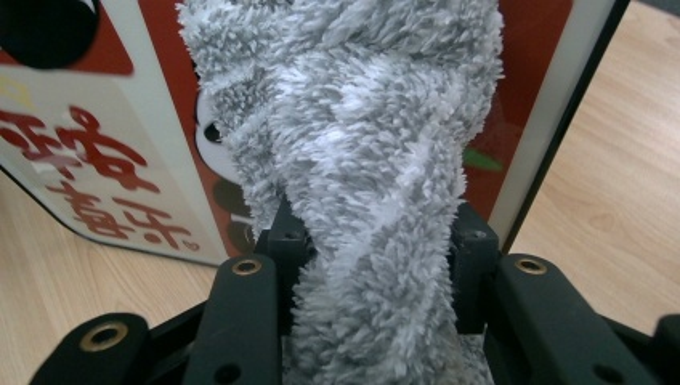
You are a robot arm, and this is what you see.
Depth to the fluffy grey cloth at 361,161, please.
~0.074 meters.

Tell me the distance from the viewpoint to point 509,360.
~0.065 meters.

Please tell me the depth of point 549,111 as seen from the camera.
~0.112 meters.

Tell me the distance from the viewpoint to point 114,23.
~0.123 meters.

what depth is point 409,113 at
~0.075 meters.

